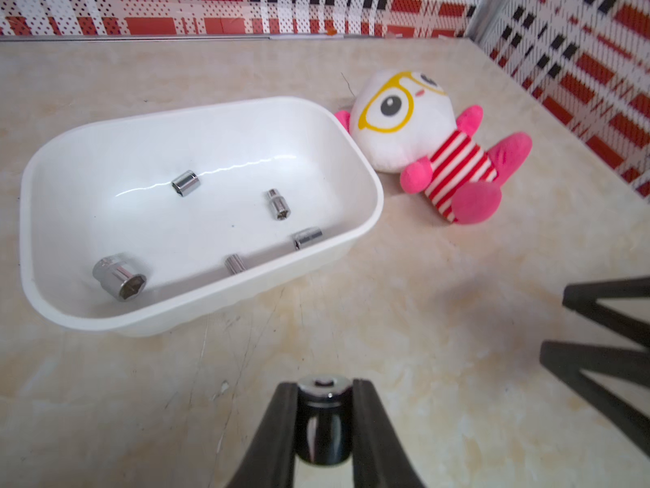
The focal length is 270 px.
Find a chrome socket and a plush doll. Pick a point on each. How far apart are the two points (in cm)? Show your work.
Chrome socket: at (116, 275), depth ≈ 20.3 cm
Plush doll: at (409, 134), depth ≈ 28.2 cm
Gap across the image ≈ 27.3 cm
Depth gap = 28.2 − 20.3 = 7.9 cm
Straight-line distance = √(gap across the image² + depth gap²) = √(27.3² + 7.9²) = 28.4 cm
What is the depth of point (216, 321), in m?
0.223
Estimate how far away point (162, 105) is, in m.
0.335
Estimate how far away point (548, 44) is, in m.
0.543
